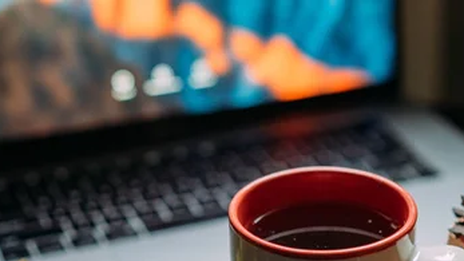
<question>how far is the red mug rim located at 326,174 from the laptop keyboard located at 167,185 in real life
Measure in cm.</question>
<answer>roughly 22.6 centimetres</answer>
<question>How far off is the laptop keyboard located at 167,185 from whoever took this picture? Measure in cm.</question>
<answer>roughly 87.0 centimetres</answer>
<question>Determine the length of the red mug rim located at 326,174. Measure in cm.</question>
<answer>roughly 8.4 centimetres</answer>
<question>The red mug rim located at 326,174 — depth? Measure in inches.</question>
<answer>roughly 26.2 inches</answer>
